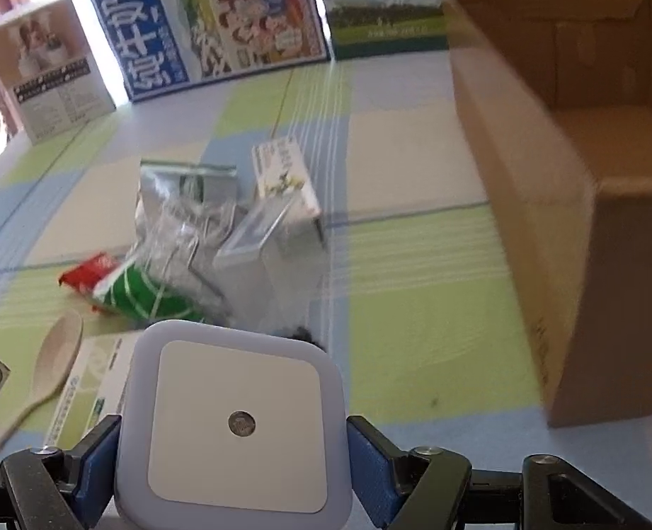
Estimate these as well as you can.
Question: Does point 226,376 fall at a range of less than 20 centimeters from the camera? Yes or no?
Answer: Yes

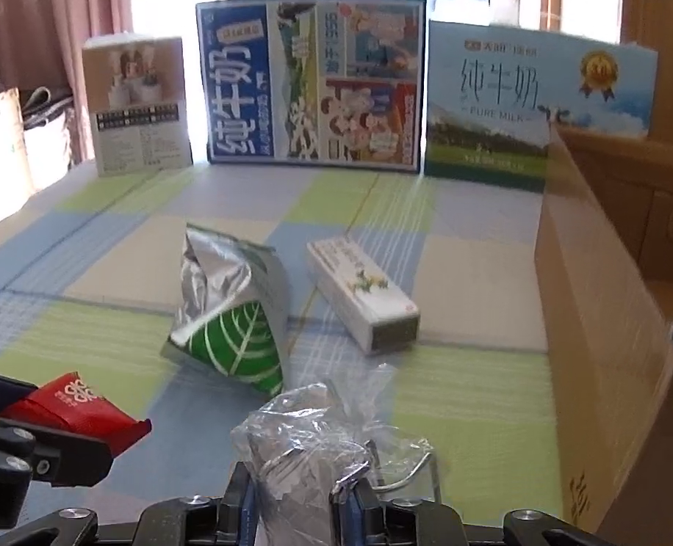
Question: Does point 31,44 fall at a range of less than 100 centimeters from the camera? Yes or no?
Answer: No

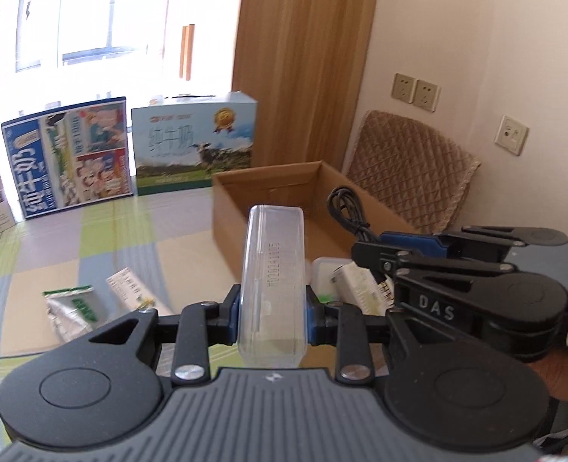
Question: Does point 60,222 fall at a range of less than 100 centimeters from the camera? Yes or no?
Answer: Yes

